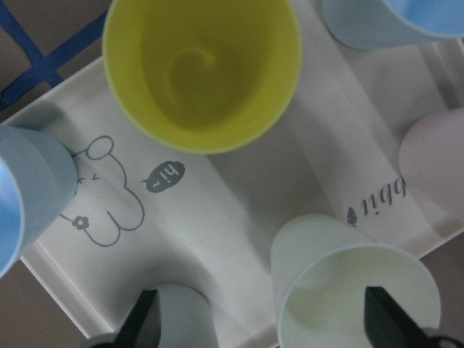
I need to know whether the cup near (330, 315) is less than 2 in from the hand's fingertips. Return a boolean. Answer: false
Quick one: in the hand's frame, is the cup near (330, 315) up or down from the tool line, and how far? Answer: down: 1.4 in
